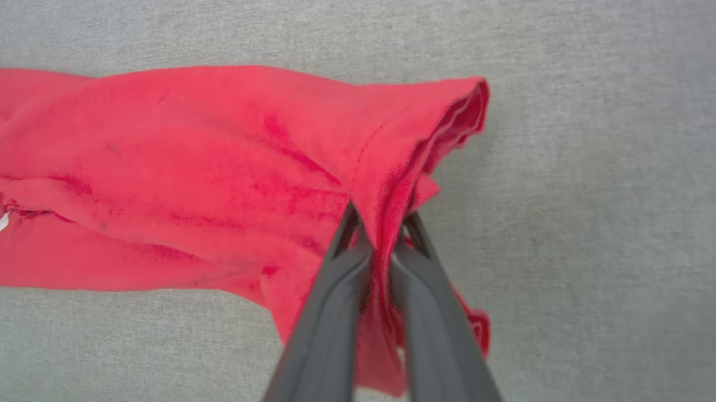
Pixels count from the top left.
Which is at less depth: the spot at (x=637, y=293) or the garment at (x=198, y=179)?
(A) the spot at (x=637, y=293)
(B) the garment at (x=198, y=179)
A
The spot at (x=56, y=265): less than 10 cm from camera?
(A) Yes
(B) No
B
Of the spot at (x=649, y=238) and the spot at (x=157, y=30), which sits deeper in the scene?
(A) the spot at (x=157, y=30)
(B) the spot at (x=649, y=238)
A
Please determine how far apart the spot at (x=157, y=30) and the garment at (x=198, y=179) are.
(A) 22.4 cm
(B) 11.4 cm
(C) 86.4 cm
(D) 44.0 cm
B
